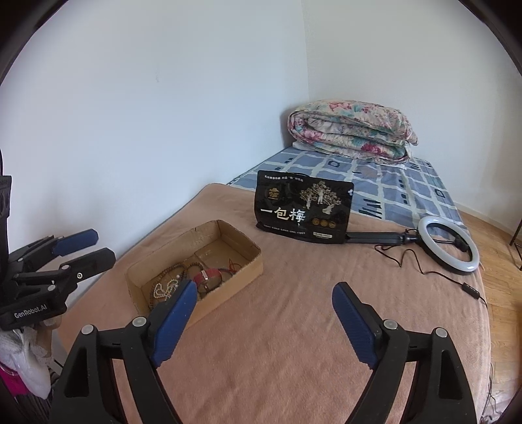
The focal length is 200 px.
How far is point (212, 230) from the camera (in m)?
0.486
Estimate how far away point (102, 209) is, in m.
0.413
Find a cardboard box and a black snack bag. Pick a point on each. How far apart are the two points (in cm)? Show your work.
Cardboard box: at (214, 243), depth: about 49.2 cm
Black snack bag: at (305, 208), depth: about 47.6 cm
Gap across the image: about 23.9 cm
Depth gap = 49.2 - 47.6 = 1.6 cm
Straight-line distance = sqrt(gap across the image^2 + depth gap^2) = sqrt(23.9^2 + 1.6^2) = 24.0 cm
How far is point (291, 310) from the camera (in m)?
0.343
